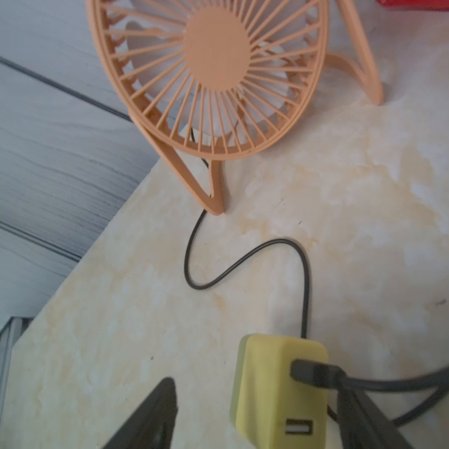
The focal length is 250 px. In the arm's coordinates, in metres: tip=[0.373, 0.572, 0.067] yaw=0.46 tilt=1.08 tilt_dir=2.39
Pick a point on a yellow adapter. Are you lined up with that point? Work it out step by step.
Yellow adapter: at (278, 388)
Spot straight below the gripper: (308, 377)
Gap right in the picture ≈ 0.011 m, after correcting for the viewing angle (in raw pixels, the point is left of the landing spot)
Gap up in the picture ≈ -0.003 m
Picture right, in the arm's axes = (cos(yaw), sin(yaw)) = (cos(0.46), sin(0.46)) = (0.896, 0.444)
Picture up, in the arm's axes = (-sin(yaw), cos(yaw)) = (-0.444, 0.896)
Move = gap right × picture right + gap up × picture up = 0.011 × (0.896, 0.444) + (-0.003) × (-0.444, 0.896) = (0.011, 0.002) m
Target = tip + move = (0.373, 0.572) + (0.011, 0.002) = (0.384, 0.574) m
Distance to move = √(0.011² + 0.002²) = 0.011 m
Lined up (within 0.02 m)? 0.011 < 0.02, so yes
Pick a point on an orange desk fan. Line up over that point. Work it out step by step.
Orange desk fan: at (210, 74)
Spot straight below the gripper: (308, 377)
Gap right in the picture ≈ -0.009 m
Gap up in the picture ≈ 0.136 m
Picture right, in the arm's axes = (cos(yaw), sin(yaw)) = (cos(0.46), sin(0.46)) = (0.896, 0.444)
Picture up, in the arm's axes = (-sin(yaw), cos(yaw)) = (-0.444, 0.896)
Move = gap right × picture right + gap up × picture up = -0.009 × (0.896, 0.444) + 0.136 × (-0.444, 0.896) = (-0.068, 0.118) m
Target = tip + move = (0.373, 0.572) + (-0.068, 0.118) = (0.305, 0.690) m
Distance to move = √((-0.068)² + 0.118²) = 0.136 m
Already lined up (within 0.02 m)? 0.136 ≥ 0.02, so no
